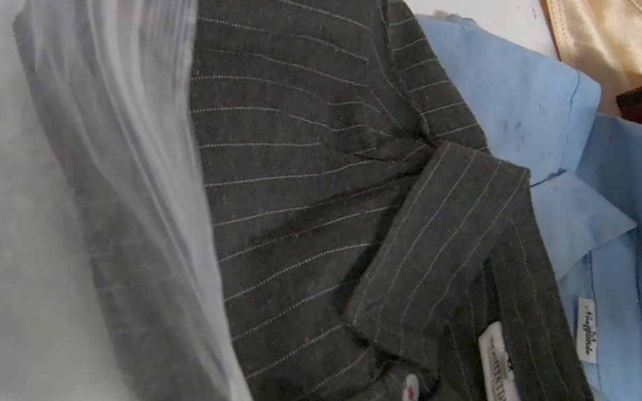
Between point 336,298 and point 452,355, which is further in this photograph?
point 452,355

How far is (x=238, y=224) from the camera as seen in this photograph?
0.153 metres

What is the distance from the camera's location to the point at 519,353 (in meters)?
0.205

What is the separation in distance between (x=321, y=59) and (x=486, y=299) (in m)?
0.119

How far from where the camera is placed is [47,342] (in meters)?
0.137

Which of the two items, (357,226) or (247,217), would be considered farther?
(357,226)

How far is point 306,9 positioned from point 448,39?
11.9 cm

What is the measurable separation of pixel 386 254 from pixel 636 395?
0.210 m

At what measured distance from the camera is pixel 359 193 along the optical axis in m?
0.186

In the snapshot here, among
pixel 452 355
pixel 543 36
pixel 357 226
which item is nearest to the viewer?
pixel 357 226

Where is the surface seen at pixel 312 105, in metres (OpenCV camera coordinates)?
(-0.005, -0.035, 0.179)

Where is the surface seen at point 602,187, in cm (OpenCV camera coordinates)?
(17.6, -0.8, 31.8)

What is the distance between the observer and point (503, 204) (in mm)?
203

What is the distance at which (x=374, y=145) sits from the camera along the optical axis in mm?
196

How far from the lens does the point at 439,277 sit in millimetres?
189

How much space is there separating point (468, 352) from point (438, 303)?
31mm

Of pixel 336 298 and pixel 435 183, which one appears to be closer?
pixel 336 298

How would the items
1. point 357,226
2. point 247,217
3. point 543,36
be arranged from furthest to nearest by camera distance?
point 543,36
point 357,226
point 247,217

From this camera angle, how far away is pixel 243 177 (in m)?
0.155

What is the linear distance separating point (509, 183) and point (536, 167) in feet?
0.322

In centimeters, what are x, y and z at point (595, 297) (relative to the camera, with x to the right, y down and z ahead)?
(15.9, 5.3, 29.4)

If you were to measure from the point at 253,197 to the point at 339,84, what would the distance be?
6.2cm

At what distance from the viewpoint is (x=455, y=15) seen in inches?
11.53
